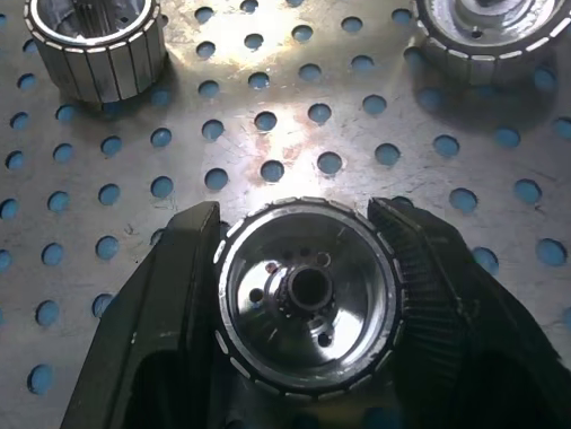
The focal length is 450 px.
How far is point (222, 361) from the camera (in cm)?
10.0
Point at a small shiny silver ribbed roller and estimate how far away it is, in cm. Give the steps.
Pixel: (305, 294)
Edge pixels: (307, 196), (310, 400)
Size in the image = sqrt((310 - 307)^2 + (400 - 196)^2) = 204 px
Real size: about 3.9 cm
Distance = focal length * real size / size in the image = 450 * 3.9 / 204 = 8.6 cm
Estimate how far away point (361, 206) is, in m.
0.114
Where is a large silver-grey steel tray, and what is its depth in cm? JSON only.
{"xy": [257, 127], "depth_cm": 13.0}
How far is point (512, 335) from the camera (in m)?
0.064
